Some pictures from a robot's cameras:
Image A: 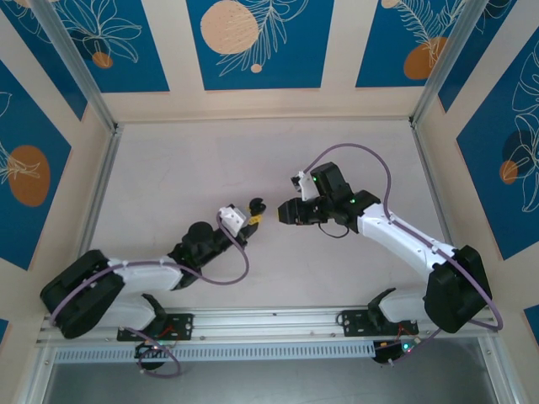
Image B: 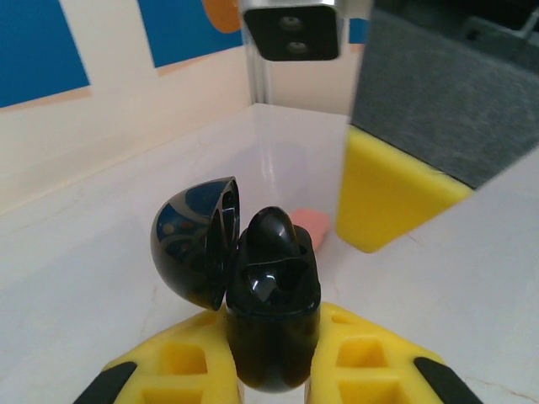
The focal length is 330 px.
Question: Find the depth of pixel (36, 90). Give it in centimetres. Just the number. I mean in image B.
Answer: 47.8

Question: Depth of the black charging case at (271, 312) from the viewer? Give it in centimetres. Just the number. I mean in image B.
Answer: 6.3

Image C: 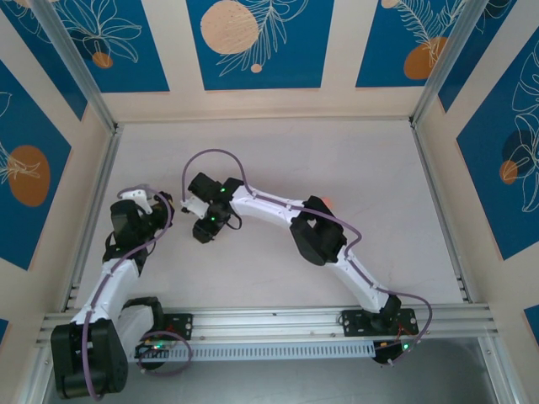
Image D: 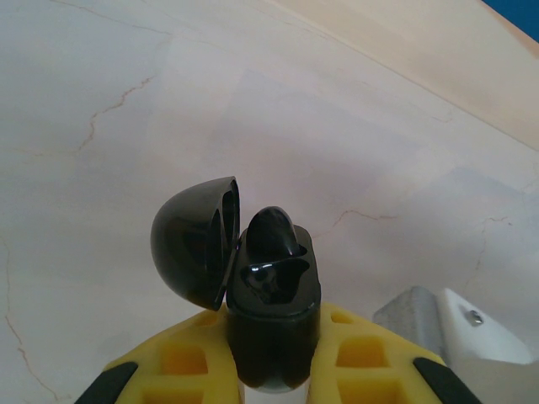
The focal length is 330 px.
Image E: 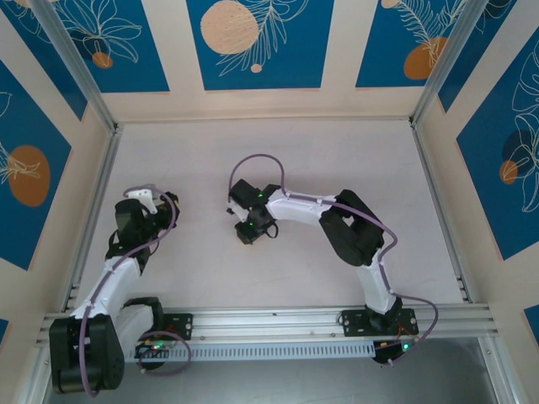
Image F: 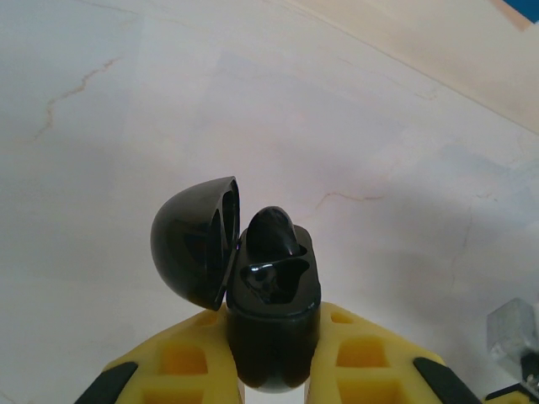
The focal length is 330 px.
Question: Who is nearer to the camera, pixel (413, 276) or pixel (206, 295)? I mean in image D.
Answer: pixel (206, 295)

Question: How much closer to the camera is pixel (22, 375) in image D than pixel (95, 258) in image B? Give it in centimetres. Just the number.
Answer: 20.3

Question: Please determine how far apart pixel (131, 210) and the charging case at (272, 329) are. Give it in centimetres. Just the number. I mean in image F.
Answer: 17.4

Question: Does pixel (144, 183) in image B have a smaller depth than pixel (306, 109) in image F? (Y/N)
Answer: N.

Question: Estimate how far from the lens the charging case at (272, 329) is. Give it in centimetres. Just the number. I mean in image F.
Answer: 6.2

